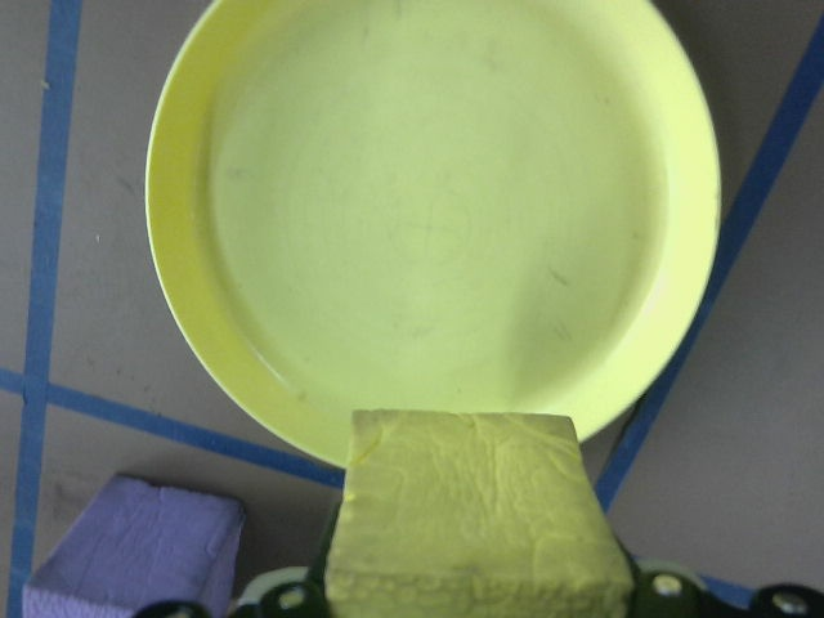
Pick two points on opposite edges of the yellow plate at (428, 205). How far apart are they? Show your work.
Real size ≈ 19.2 cm
Edges: (149, 232), (716, 232)
Size in the image = 716 - 149 = 567 px
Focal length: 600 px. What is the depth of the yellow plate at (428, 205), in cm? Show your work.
Depth = focal length × real size / size in the image = 600 × 19.2 / 567 = 20.3 cm
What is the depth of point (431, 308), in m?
0.22
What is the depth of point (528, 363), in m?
0.22
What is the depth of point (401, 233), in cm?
21.4
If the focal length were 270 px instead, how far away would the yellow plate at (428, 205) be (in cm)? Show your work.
Depth = focal length × real size / size in the image = 270 × 19.2 / 567 = 9.1 cm
